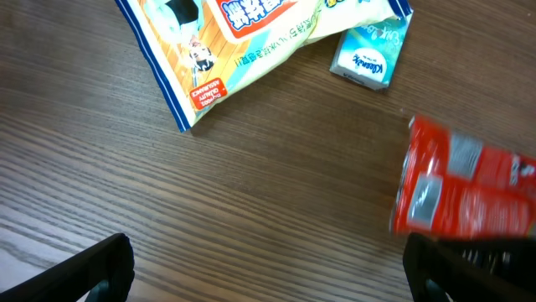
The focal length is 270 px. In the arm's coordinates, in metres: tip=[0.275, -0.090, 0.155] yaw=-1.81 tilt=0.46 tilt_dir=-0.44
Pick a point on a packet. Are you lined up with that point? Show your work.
Packet: at (466, 198)
Spot straight below the gripper: (250, 186)
Offset right in the picture ≈ 0.209 m
Offset up in the picture ≈ -0.011 m
Picture right, in the arm's axes = (cos(yaw), sin(yaw)) = (cos(-1.81), sin(-1.81)) = (-0.237, -0.972)
Picture up, in the arm's axes = (-sin(yaw), cos(yaw)) = (0.972, -0.237)
Move = offset right * picture right + offset up * picture up = 0.209 * (-0.237, -0.972) + (-0.011) * (0.972, -0.237) = (-0.060, -0.201) m
Target = tip + move = (0.275, -0.090) + (-0.060, -0.201) = (0.215, -0.291) m
Distance to move = sqrt((-0.060)^2 + (-0.201)^2) = 0.210 m
Lined up (within 0.02 m)? 0.210 >= 0.02, so no
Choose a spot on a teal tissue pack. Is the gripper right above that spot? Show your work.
Teal tissue pack: at (371, 43)
Spot straight below the gripper: (250, 186)
Offset right in the picture ≈ 0.105 m
Offset up in the picture ≈ 0.130 m
Picture right, in the arm's axes = (cos(yaw), sin(yaw)) = (cos(-1.81), sin(-1.81)) = (-0.237, -0.972)
Picture up, in the arm's axes = (-sin(yaw), cos(yaw)) = (0.972, -0.237)
Move = offset right * picture right + offset up * picture up = 0.105 * (-0.237, -0.972) + 0.130 * (0.972, -0.237) = (0.101, -0.133) m
Target = tip + move = (0.275, -0.090) + (0.101, -0.133) = (0.376, -0.223) m
Distance to move = sqrt(0.101^2 + (-0.133)^2) = 0.167 m
Lined up (within 0.02 m)? 0.167 >= 0.02, so no
